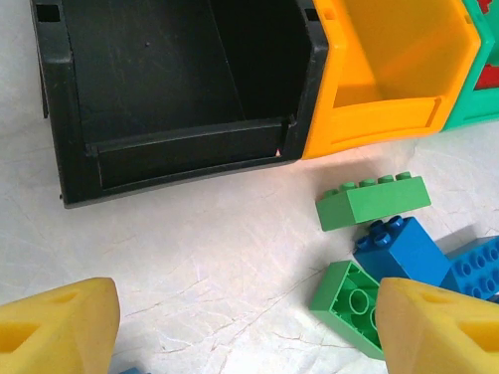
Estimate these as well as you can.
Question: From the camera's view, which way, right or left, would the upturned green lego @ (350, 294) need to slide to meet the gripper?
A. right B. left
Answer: B. left

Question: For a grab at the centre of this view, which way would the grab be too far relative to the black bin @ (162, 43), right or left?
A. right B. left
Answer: A. right

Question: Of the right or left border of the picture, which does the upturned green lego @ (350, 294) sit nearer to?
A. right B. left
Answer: A. right

